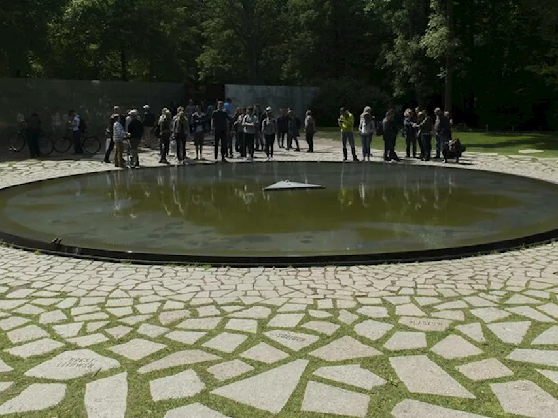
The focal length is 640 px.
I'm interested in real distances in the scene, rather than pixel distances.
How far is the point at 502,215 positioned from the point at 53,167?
13300 millimetres

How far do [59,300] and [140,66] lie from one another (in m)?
41.7

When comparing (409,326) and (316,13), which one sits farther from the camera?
(316,13)

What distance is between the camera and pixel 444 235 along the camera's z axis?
30.2ft

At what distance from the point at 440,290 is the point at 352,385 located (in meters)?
2.36

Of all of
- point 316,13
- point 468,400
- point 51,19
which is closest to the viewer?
point 468,400

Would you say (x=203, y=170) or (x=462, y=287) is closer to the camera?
(x=462, y=287)

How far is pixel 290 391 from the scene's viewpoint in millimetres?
4221

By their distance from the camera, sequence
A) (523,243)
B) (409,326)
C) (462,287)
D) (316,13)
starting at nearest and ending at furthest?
(409,326), (462,287), (523,243), (316,13)

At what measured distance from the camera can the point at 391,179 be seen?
16.0 metres

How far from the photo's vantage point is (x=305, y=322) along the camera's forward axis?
17.9ft

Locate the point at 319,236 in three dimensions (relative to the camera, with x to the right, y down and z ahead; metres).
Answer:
(0.58, 0.39, 9.11)

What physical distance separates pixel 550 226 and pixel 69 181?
11.3 m

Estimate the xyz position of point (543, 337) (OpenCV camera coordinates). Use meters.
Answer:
(2.10, 1.03, 5.03)

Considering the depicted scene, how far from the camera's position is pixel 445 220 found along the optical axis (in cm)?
1043

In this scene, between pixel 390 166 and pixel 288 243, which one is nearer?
pixel 288 243

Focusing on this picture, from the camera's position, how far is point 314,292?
20.7 ft

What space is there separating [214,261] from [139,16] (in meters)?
35.3

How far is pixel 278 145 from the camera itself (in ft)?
87.6

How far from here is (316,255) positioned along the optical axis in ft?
24.8

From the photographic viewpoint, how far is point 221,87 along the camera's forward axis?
1359 inches

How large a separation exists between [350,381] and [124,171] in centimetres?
1487

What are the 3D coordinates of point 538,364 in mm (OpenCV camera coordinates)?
(1862, 1120, 4531)
